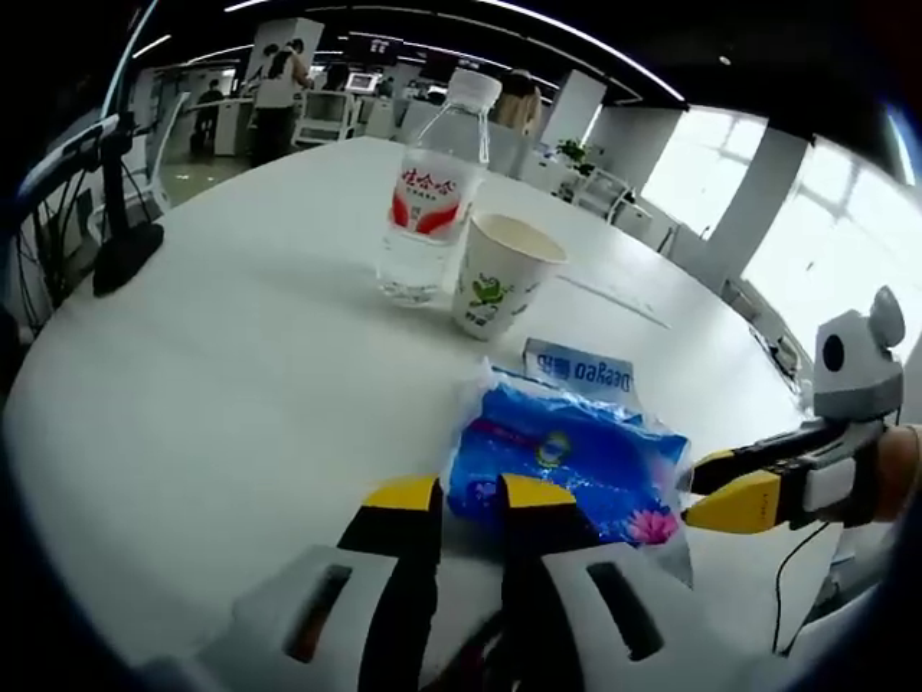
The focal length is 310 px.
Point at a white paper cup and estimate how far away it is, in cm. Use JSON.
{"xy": [510, 258], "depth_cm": 18.2}
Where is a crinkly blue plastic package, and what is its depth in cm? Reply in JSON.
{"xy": [533, 428], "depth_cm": 13.4}
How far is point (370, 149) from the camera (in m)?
0.614
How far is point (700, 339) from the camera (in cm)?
46.3
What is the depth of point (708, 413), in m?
0.288
